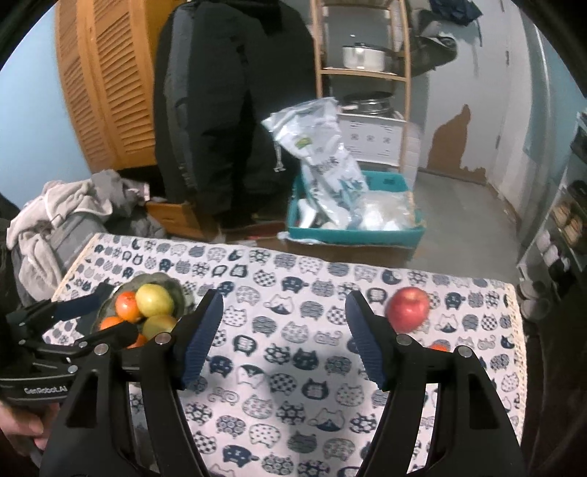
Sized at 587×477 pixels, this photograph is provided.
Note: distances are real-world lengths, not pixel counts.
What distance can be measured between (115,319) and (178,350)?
15.59 inches

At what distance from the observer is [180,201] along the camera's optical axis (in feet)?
2.401

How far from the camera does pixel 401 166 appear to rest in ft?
2.173

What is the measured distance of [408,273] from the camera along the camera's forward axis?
1.204ft

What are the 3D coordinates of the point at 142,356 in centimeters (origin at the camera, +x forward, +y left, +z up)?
(6.2, 5.1, -4.3)

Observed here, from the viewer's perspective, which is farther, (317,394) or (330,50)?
(330,50)

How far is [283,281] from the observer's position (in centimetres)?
40.3

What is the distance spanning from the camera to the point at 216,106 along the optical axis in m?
0.486

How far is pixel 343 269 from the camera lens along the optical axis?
1.298 feet

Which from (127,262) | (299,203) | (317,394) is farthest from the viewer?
(299,203)

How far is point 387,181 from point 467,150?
1163mm

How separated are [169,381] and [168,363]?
0.034 ft

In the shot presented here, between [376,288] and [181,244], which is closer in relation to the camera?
[376,288]

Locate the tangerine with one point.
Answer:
(438, 347)

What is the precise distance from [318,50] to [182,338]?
771mm

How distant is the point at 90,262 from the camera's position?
491mm

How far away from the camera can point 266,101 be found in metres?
0.517

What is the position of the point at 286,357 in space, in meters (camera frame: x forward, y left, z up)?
(0.312, -0.004, -0.182)
